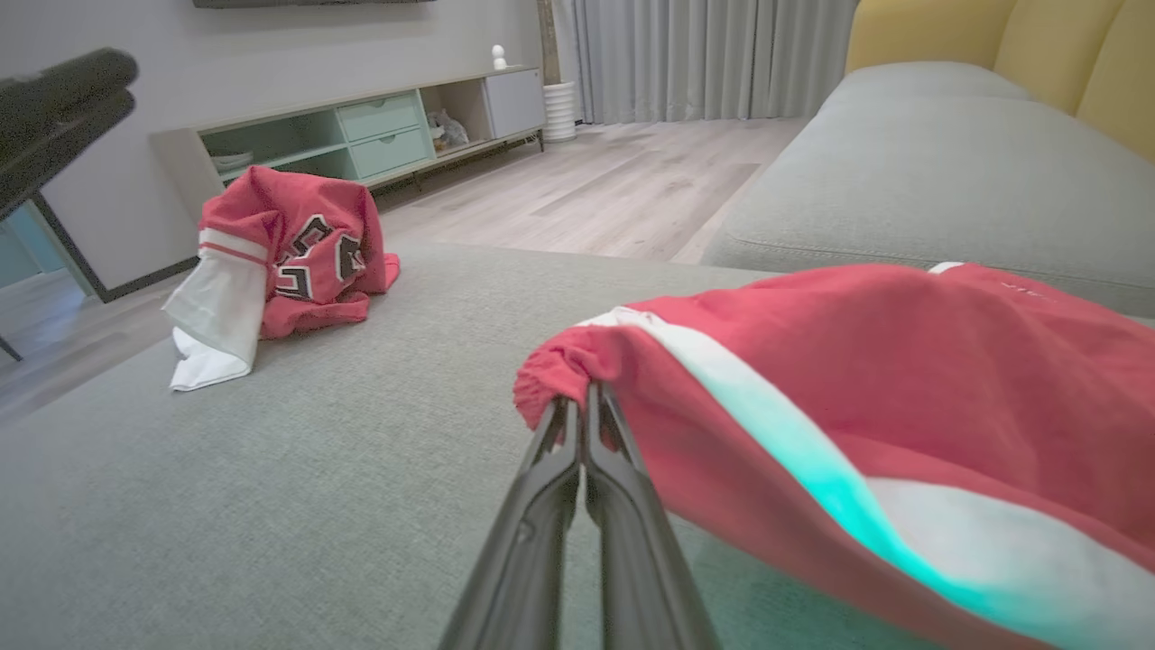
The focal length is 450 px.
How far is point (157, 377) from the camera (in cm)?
34.3
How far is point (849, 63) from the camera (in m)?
2.174
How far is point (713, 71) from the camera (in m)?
3.126
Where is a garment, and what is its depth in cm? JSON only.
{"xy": [294, 264], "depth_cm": 32.5}
